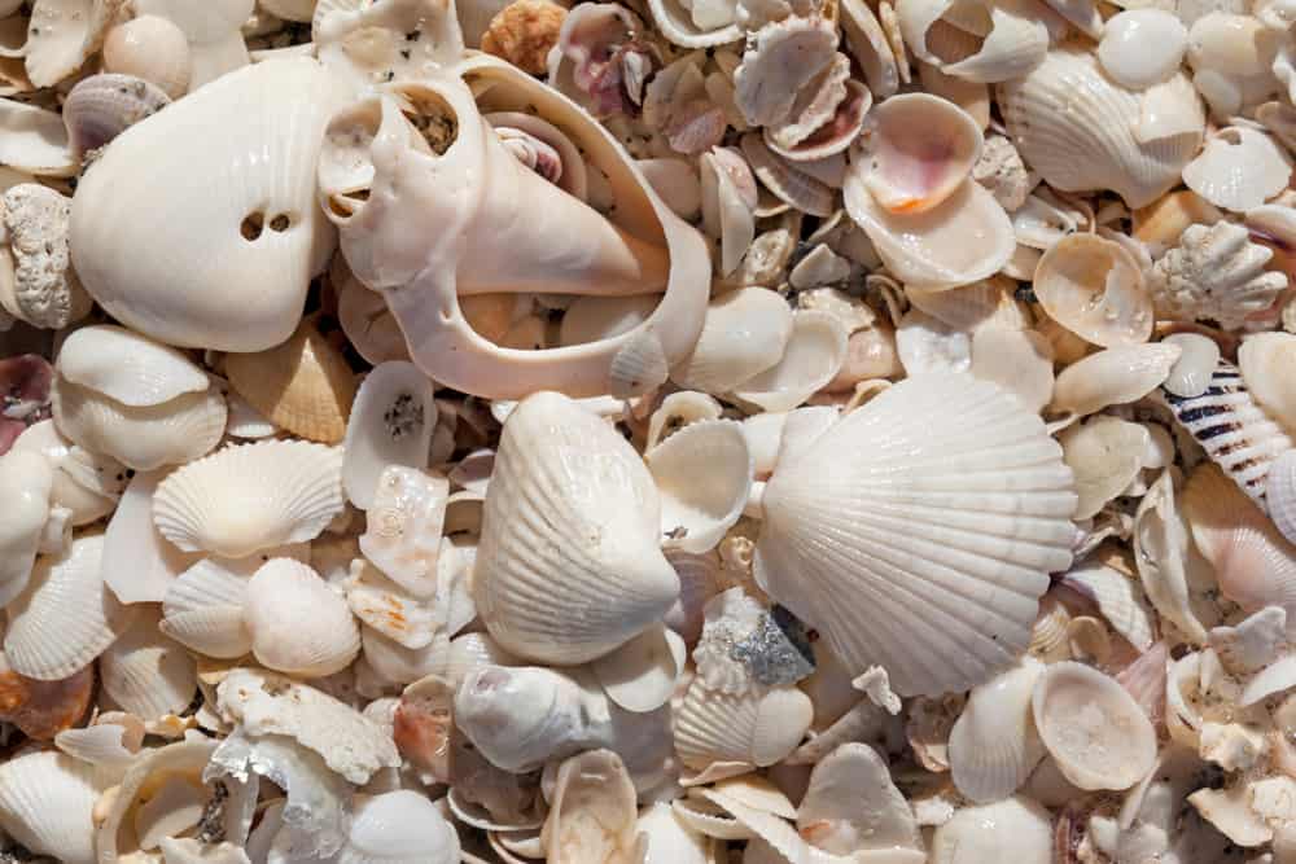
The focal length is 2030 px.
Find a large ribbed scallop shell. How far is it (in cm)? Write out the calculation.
Position in the image: (920, 531)
Endpoints: (824, 635), (1034, 415)
Size in the image = √((1034 − 824)² + (635 − 415)²) = 304 px
Actual size ≈ 4.4 cm
Distance = focal length × actual size / size in the image = 2030 × 4.4 / 304 = 29.4 cm
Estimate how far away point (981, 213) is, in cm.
30.7
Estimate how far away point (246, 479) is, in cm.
29.3
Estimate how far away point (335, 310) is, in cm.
30.8
